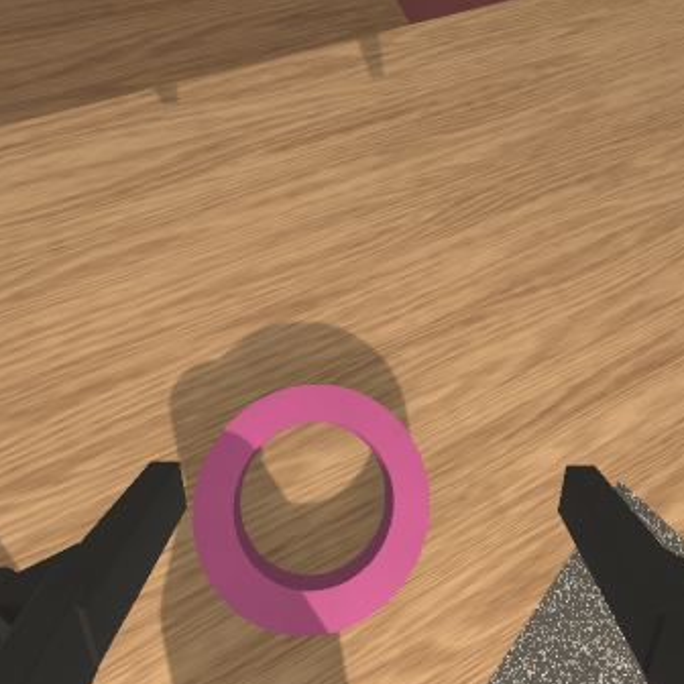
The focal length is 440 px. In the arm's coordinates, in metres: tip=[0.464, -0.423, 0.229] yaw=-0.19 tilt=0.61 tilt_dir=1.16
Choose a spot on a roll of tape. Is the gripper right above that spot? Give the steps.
Roll of tape: pixel (326, 591)
Spot straight below the gripper: (336, 459)
Error right in the picture ≈ -0.004 m
Error up in the picture ≈ -0.057 m
Picture right, in the arm's axes = (cos(yaw), sin(yaw)) = (cos(-0.19), sin(-0.19)) = (0.982, -0.189)
Picture up, in the arm's axes = (-sin(yaw), cos(yaw)) = (0.189, 0.982)
Move = error right × picture right + error up × picture up = -0.004 × (0.982, -0.189) + (-0.057) × (0.189, 0.982) = (-0.015, -0.055) m
New position = tip + move = (0.464, -0.423) + (-0.015, -0.055) = (0.449, -0.478) m
Distance to move = √((-0.015)² + (-0.055)²) = 0.057 m
Lined up (within 0.02 m)? 0.057 ≥ 0.02, so no
